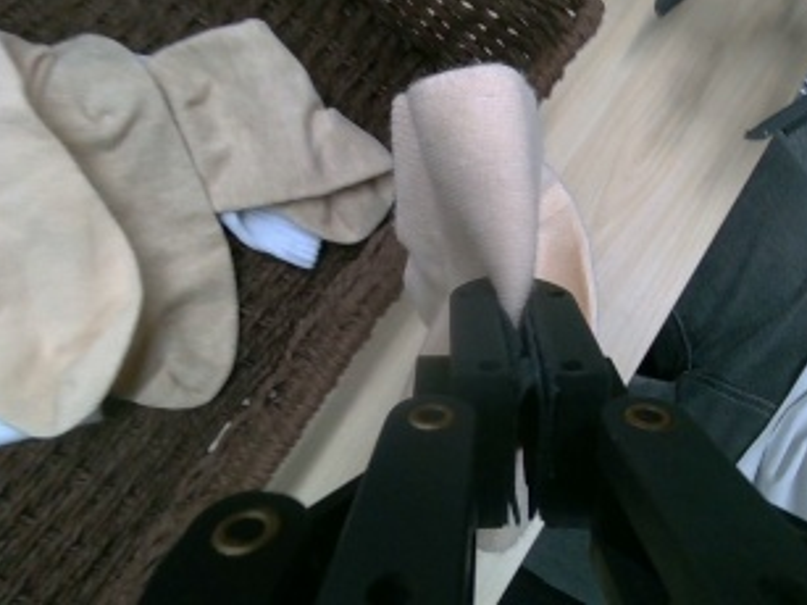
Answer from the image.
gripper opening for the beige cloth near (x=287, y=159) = 0.065 m.
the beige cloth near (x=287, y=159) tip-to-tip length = 0.117 m.
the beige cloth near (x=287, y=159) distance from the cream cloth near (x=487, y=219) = 0.177 m.
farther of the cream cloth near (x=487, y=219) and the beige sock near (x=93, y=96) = The beige sock.
